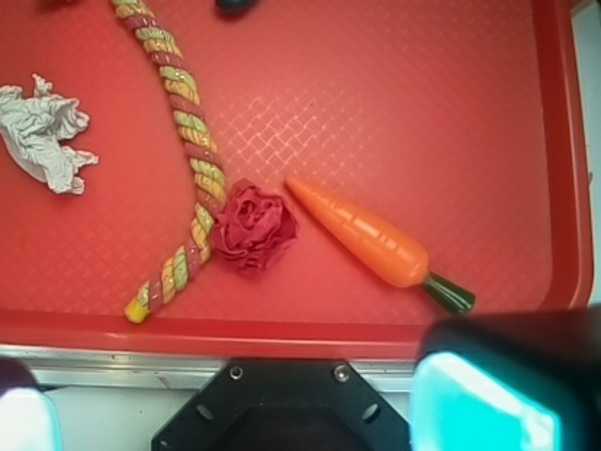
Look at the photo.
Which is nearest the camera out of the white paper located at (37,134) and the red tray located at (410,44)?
That's the white paper.
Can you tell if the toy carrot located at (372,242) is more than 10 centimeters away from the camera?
Yes
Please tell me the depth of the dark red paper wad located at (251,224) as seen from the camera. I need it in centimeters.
Approximately 24.1 centimeters.
